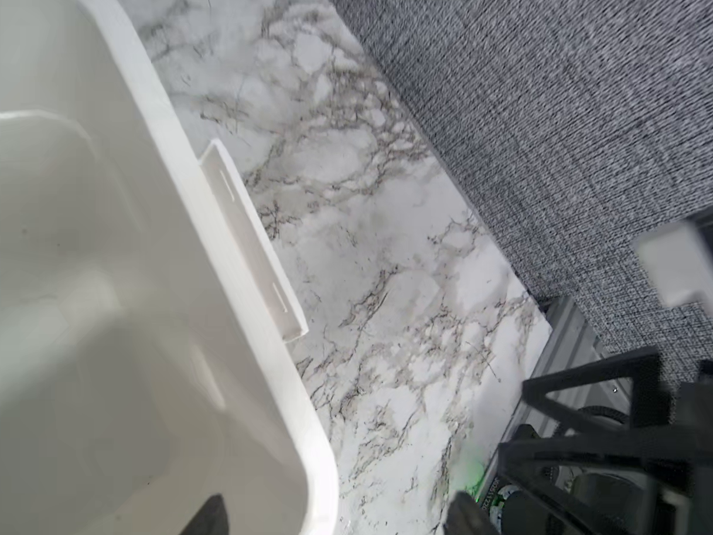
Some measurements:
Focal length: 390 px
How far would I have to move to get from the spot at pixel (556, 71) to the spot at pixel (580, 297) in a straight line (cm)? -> about 28.6 cm
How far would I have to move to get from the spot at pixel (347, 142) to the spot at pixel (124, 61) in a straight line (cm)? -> about 30.3 cm
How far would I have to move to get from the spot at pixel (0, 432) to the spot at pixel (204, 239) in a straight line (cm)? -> about 19.7 cm
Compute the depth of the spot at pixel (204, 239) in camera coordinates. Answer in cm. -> about 14.4 cm
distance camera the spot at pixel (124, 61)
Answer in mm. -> about 148 mm
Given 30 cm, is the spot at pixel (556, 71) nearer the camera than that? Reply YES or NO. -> NO
